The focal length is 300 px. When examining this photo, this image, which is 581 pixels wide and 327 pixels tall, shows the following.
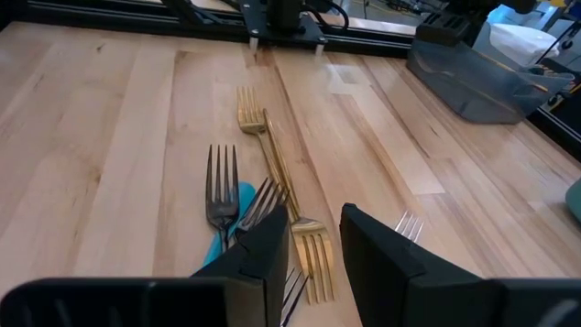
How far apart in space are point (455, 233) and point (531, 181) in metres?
0.161

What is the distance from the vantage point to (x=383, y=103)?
1.347ft

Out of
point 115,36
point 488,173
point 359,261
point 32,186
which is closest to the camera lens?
point 359,261

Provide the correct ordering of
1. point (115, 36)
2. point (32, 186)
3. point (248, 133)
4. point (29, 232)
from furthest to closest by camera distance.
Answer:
1. point (115, 36)
2. point (248, 133)
3. point (32, 186)
4. point (29, 232)

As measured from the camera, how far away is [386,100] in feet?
1.367

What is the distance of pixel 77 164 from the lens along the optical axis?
23.9 cm

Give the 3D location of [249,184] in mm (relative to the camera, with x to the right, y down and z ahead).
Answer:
(-35, 18, 256)

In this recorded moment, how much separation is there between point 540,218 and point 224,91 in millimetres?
369

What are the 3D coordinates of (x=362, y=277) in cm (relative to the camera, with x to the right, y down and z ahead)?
(2.0, 3.2, 8.4)

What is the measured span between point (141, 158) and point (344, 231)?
0.714ft

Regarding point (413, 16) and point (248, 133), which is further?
point (413, 16)

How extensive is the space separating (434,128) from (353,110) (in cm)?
11.1

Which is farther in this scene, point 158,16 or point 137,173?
point 158,16

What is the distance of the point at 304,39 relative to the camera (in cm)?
45.4

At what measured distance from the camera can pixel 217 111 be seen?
0.324m

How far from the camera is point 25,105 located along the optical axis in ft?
0.898

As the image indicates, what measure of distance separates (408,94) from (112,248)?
0.417 metres

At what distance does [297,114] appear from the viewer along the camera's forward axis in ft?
1.143

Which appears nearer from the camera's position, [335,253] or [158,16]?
[335,253]

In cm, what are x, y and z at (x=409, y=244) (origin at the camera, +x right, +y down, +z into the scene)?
(3.0, 2.0, 7.5)

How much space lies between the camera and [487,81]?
390 millimetres

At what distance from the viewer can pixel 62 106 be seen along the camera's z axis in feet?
0.927

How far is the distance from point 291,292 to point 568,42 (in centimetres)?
488.4
